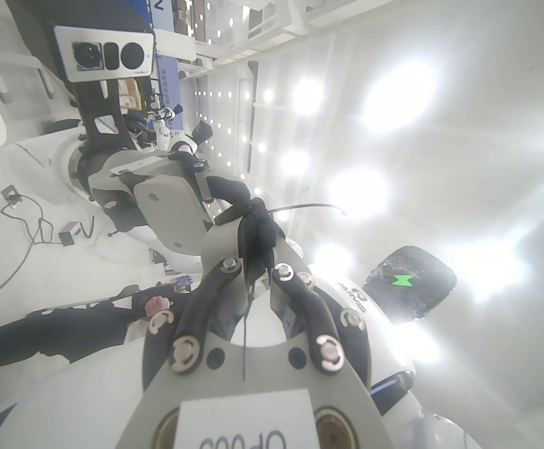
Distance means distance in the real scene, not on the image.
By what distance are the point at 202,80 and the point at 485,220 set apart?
8585mm

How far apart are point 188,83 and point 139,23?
28.240 ft

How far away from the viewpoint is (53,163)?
0.182 metres

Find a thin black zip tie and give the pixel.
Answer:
(309, 205)

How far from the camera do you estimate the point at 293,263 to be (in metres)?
0.101

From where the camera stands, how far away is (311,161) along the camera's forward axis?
4.574m

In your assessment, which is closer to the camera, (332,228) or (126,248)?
(126,248)

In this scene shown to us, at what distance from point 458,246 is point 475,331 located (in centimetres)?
115.4

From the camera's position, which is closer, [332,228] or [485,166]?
[485,166]

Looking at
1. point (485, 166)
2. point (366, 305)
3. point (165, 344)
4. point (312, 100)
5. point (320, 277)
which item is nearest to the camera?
point (165, 344)

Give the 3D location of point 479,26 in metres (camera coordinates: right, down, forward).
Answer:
(2.887, -2.608, 2.503)

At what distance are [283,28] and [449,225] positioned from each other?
5.077 metres

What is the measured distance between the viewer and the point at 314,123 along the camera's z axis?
14.334 ft

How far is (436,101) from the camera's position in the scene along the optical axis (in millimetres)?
2852

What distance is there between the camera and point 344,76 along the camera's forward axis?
3.789 metres

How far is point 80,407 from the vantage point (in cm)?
23.1

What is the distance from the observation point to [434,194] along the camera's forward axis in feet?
9.626

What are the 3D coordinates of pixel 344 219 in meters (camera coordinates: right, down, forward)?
(1.805, -0.078, 4.143)
